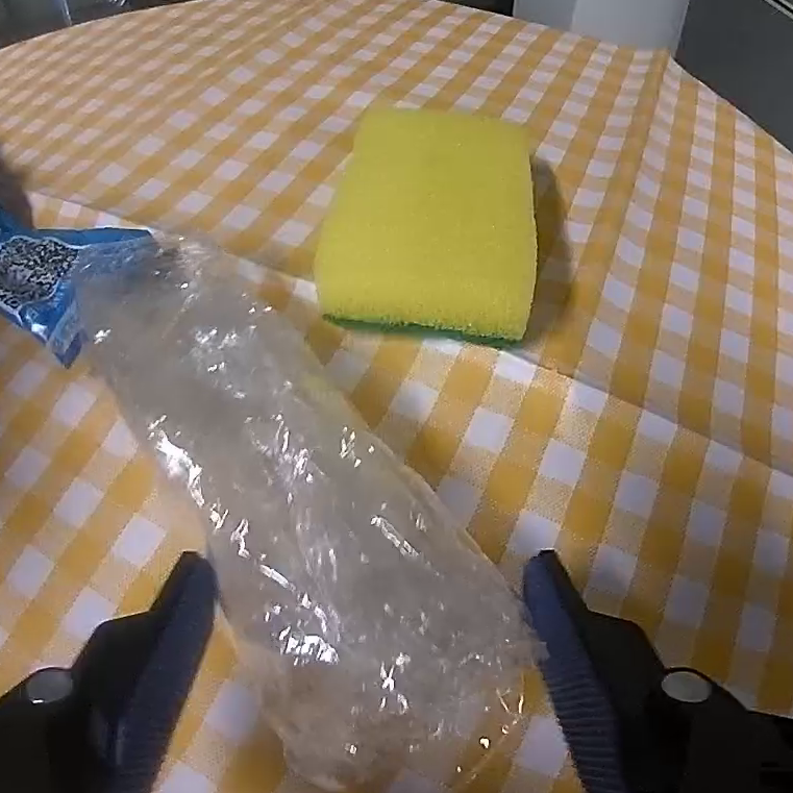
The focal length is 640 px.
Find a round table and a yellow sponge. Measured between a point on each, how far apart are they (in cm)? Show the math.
Round table: pixel (788, 415), depth ≈ 16.3 cm
Yellow sponge: pixel (432, 237), depth ≈ 16.5 cm
Difference across the image ≈ 11.8 cm
Depth difference = 16.5 − 16.3 = 0.2 cm
Total distance = √(difference across the image² + depth difference²) = √(11.8² + 0.2²) = 11.8 cm
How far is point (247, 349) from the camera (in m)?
0.138
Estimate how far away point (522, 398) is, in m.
0.166
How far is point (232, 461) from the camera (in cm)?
12.2
